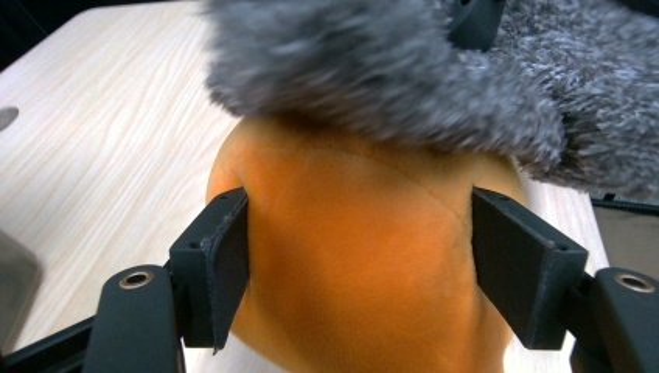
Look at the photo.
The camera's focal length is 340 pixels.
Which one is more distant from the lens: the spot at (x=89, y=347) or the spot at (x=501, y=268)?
the spot at (x=501, y=268)

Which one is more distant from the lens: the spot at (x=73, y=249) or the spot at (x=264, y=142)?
the spot at (x=73, y=249)

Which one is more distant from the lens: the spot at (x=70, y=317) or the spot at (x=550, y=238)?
the spot at (x=70, y=317)

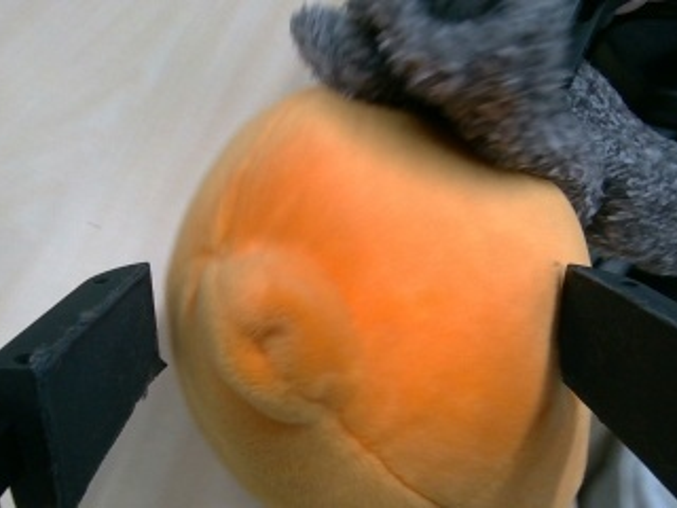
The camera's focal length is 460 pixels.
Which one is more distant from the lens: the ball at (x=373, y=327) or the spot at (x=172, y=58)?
the spot at (x=172, y=58)

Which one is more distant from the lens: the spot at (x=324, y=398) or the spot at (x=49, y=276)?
the spot at (x=49, y=276)

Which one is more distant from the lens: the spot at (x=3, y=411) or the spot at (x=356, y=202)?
the spot at (x=356, y=202)

